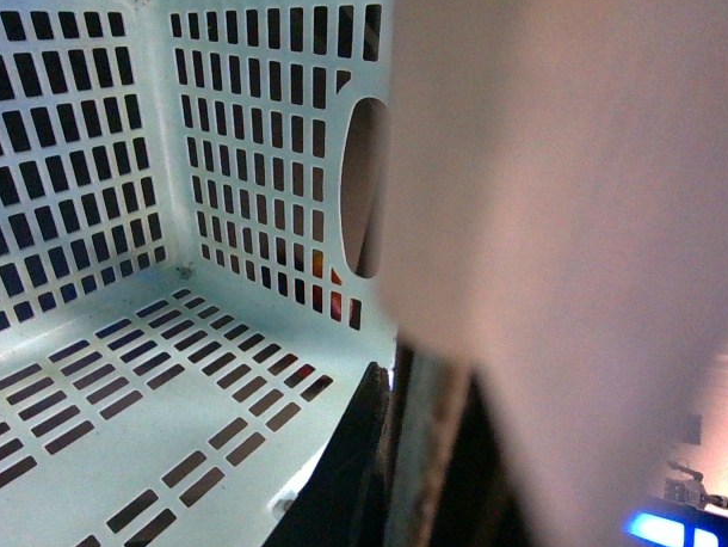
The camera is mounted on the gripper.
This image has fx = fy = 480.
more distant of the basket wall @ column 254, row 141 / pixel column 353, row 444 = The basket wall @ column 254, row 141
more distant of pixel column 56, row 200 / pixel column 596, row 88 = Pixel column 56, row 200
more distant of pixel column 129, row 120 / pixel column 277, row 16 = Pixel column 129, row 120
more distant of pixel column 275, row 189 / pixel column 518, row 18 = Pixel column 275, row 189
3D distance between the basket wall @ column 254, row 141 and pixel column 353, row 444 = 247 millimeters
